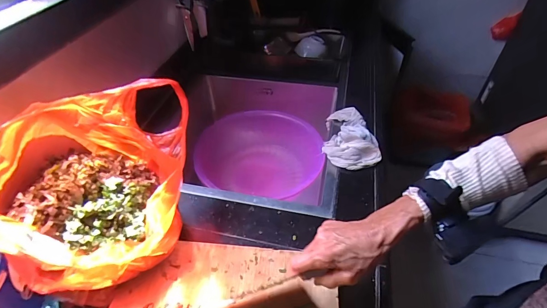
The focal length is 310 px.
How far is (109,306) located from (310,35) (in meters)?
1.028

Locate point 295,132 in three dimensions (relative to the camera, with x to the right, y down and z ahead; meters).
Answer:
(0.066, -0.066, 0.943)

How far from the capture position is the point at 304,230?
55.4 cm

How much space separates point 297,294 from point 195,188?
0.980 feet

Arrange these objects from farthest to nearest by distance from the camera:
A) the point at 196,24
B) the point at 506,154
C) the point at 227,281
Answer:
the point at 196,24 > the point at 227,281 > the point at 506,154

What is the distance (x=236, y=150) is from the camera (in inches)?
38.89

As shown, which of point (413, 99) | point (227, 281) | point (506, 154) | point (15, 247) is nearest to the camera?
point (15, 247)

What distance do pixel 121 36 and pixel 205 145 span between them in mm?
397

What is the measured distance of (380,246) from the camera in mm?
369

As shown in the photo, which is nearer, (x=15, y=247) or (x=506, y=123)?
(x=15, y=247)

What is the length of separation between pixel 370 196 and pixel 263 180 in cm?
42.5

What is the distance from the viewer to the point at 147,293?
1.528 feet

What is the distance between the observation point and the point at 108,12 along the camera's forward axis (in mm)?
836

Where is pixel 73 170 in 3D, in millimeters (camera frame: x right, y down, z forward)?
(-307, 26, 469)

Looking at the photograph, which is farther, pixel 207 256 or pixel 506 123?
pixel 506 123

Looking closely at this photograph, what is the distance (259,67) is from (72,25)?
55.3 centimetres

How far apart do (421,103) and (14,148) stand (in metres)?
1.786

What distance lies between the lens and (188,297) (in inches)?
17.88

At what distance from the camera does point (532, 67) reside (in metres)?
1.614

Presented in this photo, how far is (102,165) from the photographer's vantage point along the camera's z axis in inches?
19.37

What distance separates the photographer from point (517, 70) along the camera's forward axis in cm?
161.4

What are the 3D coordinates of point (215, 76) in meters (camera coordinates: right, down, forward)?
(-0.180, -0.241, 0.958)

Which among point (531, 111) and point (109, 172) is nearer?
point (109, 172)
